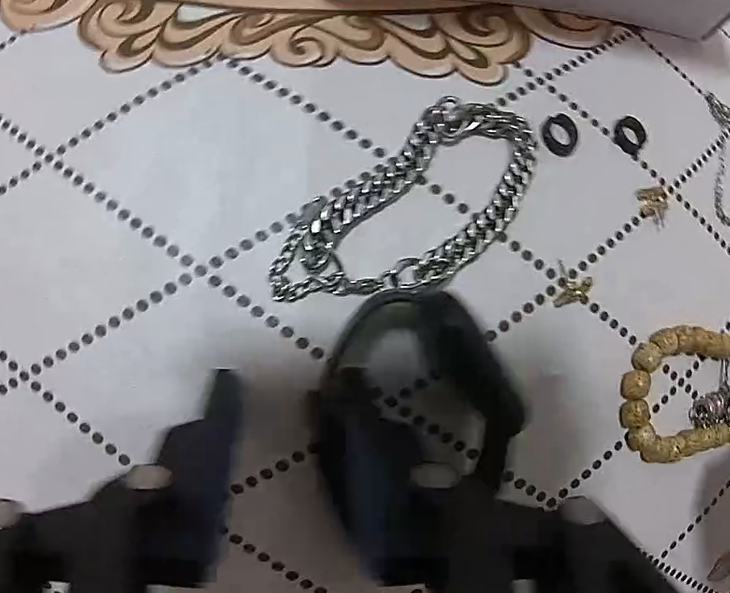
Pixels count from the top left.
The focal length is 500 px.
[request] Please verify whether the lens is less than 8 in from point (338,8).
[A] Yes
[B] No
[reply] [A]
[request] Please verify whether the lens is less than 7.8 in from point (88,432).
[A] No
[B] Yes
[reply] [B]
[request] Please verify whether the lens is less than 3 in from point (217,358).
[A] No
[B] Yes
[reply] [A]
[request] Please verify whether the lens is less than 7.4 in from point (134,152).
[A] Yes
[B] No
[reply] [A]
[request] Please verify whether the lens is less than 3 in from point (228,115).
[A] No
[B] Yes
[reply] [A]
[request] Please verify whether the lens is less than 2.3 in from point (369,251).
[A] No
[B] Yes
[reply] [A]
